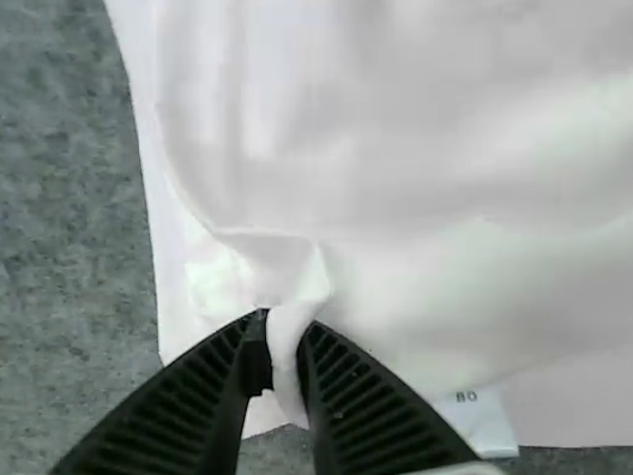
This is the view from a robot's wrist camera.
Measured point to point, the small label near 474,404 and the white shirt near 408,152 are 0.073 meters apart.
The 3D distance between pixel 570,214 and pixel 295,53 comes to 0.075 meters.
The camera sees the white shirt near 408,152 at a depth of 0.128 meters.
By my estimate, the small label near 474,404 is 0.152 meters from the camera.
